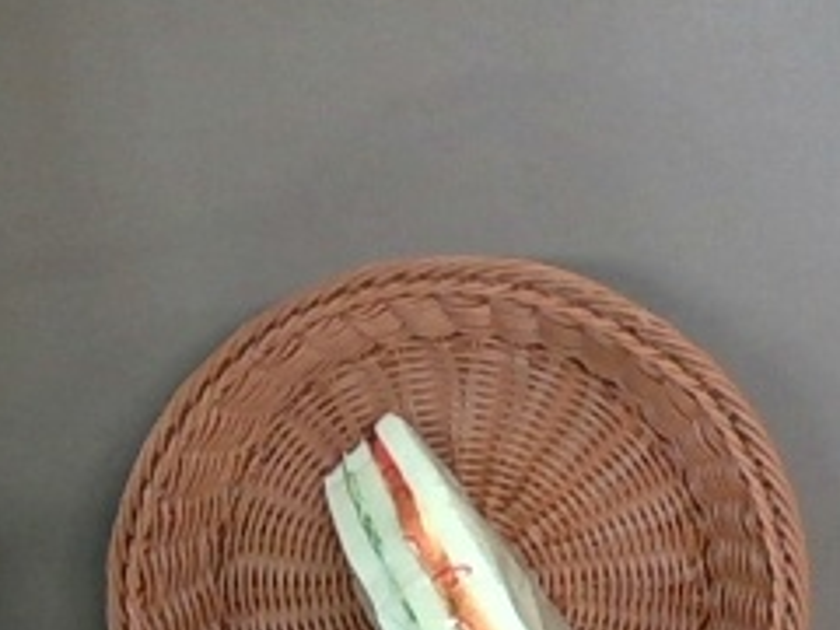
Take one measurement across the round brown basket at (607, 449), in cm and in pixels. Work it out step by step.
True size ~ 29.1 cm
Edges: (110, 595), (806, 595)
Size in pixels = 806 - 110 = 696 px
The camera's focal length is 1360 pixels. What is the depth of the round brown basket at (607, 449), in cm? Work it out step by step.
Distance = focal length * true size / size in pixels = 1360 * 29.1 / 696 = 56.9 cm
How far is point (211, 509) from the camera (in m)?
0.590
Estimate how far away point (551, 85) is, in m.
0.598
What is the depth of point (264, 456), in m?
0.596
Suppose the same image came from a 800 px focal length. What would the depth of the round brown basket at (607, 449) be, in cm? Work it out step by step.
Distance = focal length * true size / size in pixels = 800 * 29.1 / 696 = 33.4 cm
